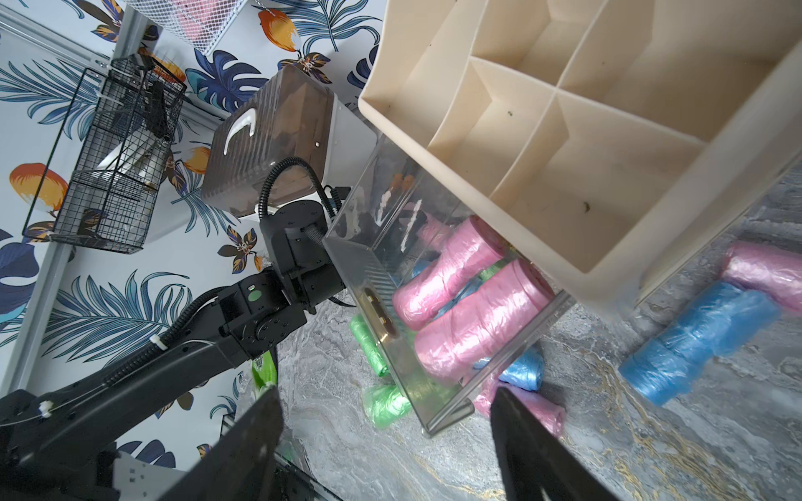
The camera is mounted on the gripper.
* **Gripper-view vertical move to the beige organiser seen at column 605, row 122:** up
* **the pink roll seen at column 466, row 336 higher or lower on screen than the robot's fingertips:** higher
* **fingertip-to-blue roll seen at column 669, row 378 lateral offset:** right 9 in
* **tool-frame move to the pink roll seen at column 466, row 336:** right 2 in / down 2 in / forward 3 in
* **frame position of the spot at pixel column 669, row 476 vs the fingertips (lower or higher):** lower
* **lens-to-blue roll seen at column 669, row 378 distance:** 9 in
